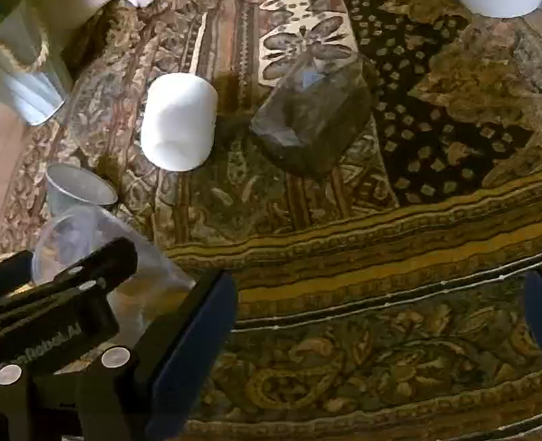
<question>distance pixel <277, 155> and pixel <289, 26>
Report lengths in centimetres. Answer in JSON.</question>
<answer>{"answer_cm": 21.1}</answer>
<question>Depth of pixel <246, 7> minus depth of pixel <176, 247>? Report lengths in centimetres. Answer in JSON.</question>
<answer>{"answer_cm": 14.5}</answer>
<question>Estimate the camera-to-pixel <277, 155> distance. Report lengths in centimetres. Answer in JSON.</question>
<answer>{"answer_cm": 30.8}</answer>
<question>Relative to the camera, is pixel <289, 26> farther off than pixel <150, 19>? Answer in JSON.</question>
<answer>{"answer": false}</answer>
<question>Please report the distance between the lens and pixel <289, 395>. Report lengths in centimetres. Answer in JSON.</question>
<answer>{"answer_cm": 25.4}</answer>
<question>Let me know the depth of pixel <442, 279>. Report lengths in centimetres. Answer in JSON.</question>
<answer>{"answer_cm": 25.0}</answer>
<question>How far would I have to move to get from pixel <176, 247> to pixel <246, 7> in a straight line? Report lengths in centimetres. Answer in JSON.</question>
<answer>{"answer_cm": 32.6}</answer>
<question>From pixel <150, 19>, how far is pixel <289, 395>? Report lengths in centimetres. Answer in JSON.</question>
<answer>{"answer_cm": 55.1}</answer>
